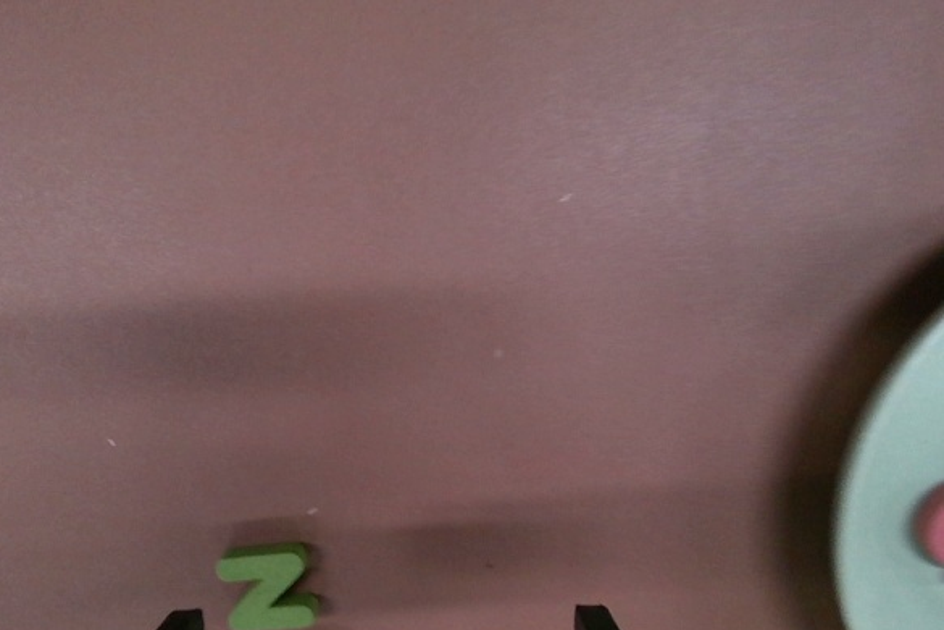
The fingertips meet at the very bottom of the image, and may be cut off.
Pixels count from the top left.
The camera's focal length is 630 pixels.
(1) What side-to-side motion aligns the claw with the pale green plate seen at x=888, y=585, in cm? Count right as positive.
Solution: 16.3
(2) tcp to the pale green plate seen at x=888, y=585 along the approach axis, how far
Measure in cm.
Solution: 3.9
